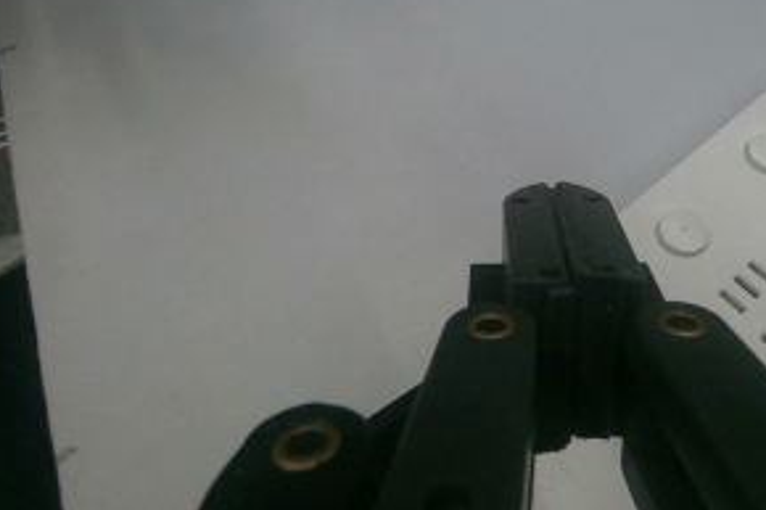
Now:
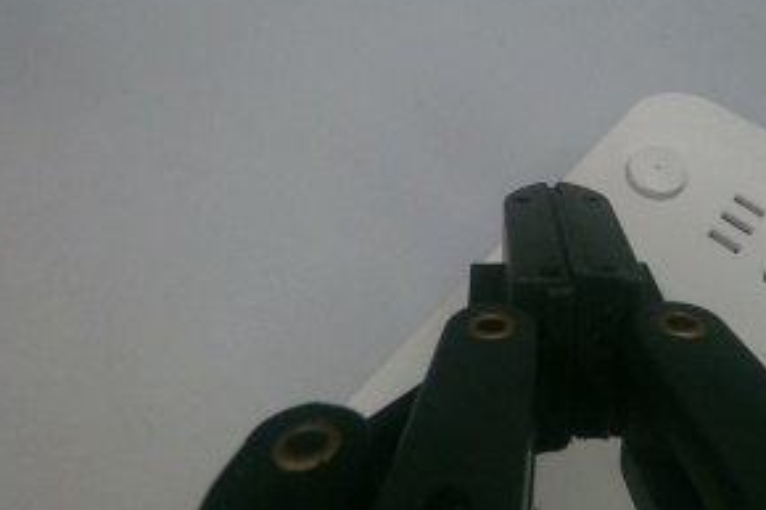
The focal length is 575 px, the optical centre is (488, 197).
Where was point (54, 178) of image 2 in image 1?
[380, 70]
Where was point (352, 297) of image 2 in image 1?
[601, 165]
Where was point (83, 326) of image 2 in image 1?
[417, 164]
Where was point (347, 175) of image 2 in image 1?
[590, 86]
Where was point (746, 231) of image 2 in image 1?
out of view
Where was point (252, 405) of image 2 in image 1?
hidden
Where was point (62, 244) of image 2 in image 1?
[393, 113]
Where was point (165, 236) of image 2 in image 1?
[463, 114]
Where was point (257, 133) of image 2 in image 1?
[520, 52]
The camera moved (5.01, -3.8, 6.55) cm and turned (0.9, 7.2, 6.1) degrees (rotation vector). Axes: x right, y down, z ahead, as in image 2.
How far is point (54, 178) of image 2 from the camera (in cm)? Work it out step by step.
In image 1: (380, 70)
Lens distortion: small
Corrected for the turn = (380, 70) rotated by (-0.9, -7.2, -6.1) degrees = (291, 92)
Parallax in x = 291 − 54 = 237 px
Pixels from centre = 291 − 488 = -197 px
Depth = (focal length × move right − pixels from centre × move ahead) / parallax = (575 × 5.01 − (-197) × 6.55) / 237 = (2880.75 − (-1290.35)) / 237 = 4171.1 / 237 = 17.6 cm
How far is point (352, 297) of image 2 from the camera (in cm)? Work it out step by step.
In image 1: (601, 165)
Lens distortion: small
Corrected for the turn = (601, 165) rotated by (-0.9, -7.2, -6.1) degrees = (524, 167)
Parallax in x = 524 − 352 = 172 px
Pixels from centre = 524 − 488 = 36 px
Depth = (focal length × move right − pixels from centre × move ahead) / parallax = (575 × 5.01 − 36 × 6.55) / 172 = (2880.75 − 235.8) / 172 = 2644.95 / 172 = 15.4 cm
